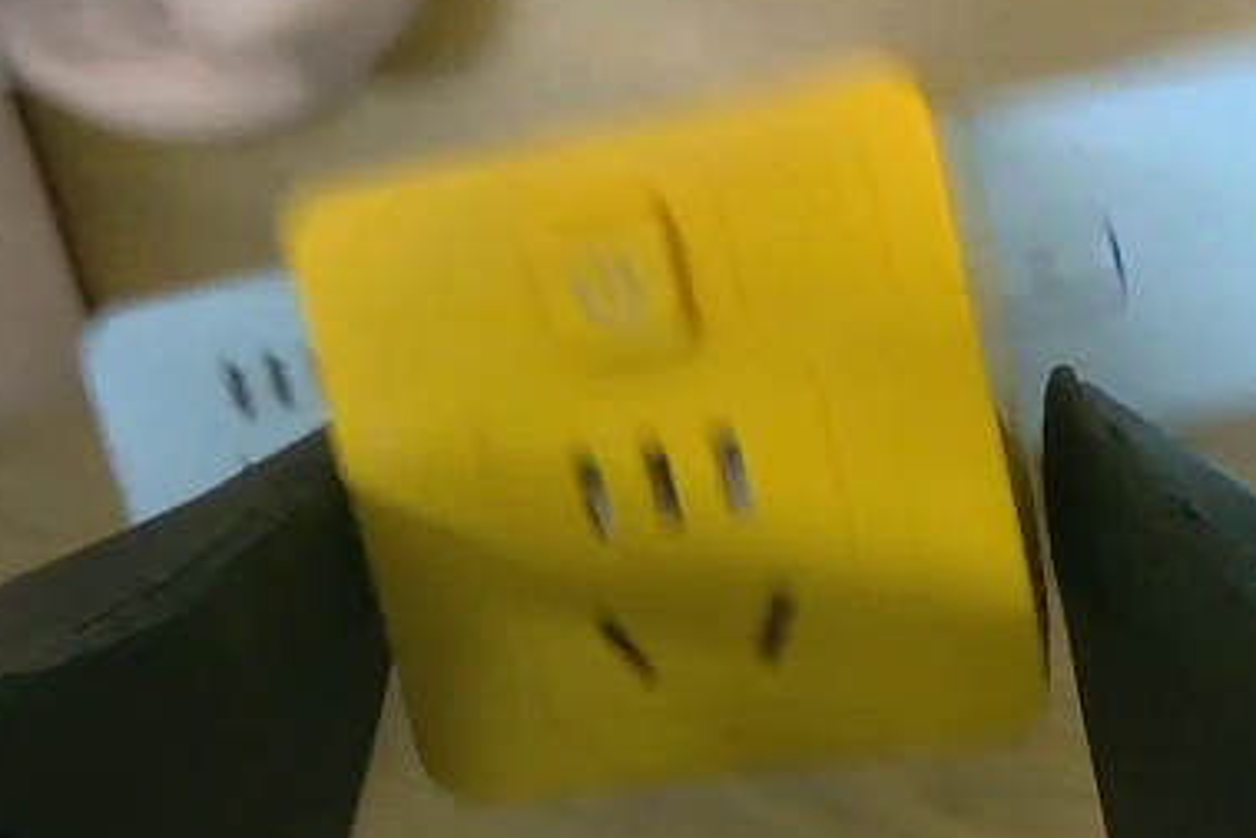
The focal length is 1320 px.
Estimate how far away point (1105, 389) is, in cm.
14.7
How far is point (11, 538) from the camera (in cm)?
22.3
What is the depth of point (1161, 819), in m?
0.105
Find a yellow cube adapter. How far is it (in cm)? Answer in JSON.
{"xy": [664, 432], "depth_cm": 11.1}
